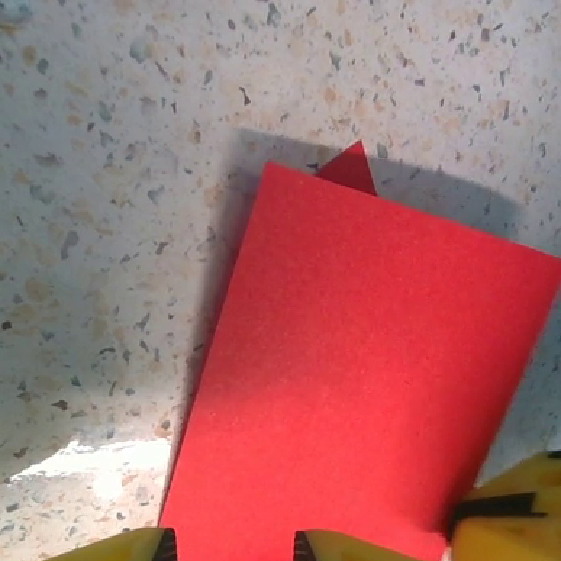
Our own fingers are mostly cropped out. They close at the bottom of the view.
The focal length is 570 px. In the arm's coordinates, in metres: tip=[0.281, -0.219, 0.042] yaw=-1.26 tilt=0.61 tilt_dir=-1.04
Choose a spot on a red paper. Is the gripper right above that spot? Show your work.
Red paper: pixel (380, 322)
Going straight down, the gripper lands at: (148, 466)
Offset right in the picture ≈ 0.053 m
Offset up in the picture ≈ 0.026 m
Picture right, in the arm's axes = (cos(yaw), sin(yaw)) = (cos(-1.26), sin(-1.26)) = (0.306, -0.952)
Picture up, in the arm's axes = (-sin(yaw), cos(yaw)) = (0.952, 0.306)
Move = offset right × picture right + offset up × picture up = 0.053 × (0.306, -0.952) + 0.026 × (0.952, 0.306) = (0.041, -0.042) m
Goal = tip + move = (0.281, -0.219) + (0.041, -0.042) = (0.322, -0.261) m
Length of the move = √(0.041² + (-0.042)²) = 0.059 m
Lined up (within 0.02 m)? 0.059 ≥ 0.02, so no
